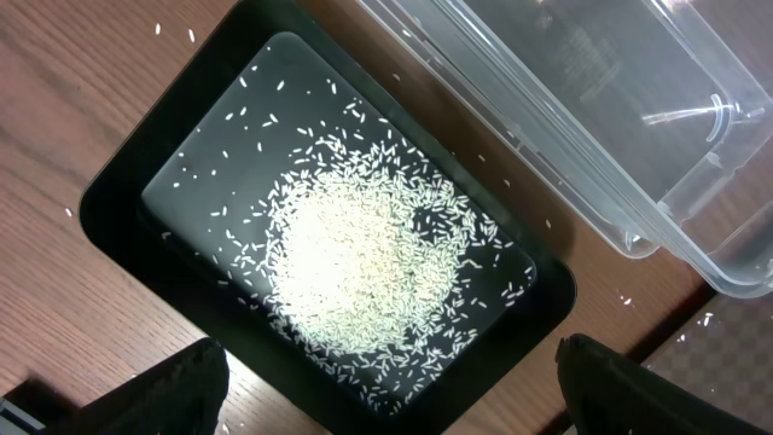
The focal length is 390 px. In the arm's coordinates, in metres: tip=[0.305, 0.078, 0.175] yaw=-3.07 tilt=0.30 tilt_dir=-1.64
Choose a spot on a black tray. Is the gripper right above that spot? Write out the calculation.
Black tray: pixel (122, 228)
Going straight down, the gripper lands at: (376, 226)
Error right in the picture ≈ -0.169 m
Error up in the picture ≈ -0.001 m
Picture right, in the arm's axes = (cos(yaw), sin(yaw)) = (cos(-3.07), sin(-3.07)) = (-0.997, -0.072)
Picture up, in the arm's axes = (-sin(yaw), cos(yaw)) = (0.072, -0.997)
Move = error right × picture right + error up × picture up = -0.169 × (-0.997, -0.072) + (-0.001) × (0.072, -0.997) = (0.168, 0.013) m
New position = tip + move = (0.305, 0.078) + (0.168, 0.013) = (0.473, 0.091) m
Distance to move = √(0.168² + 0.013²) = 0.169 m
Lined up (within 0.02 m)? 0.169 ≥ 0.02, so no
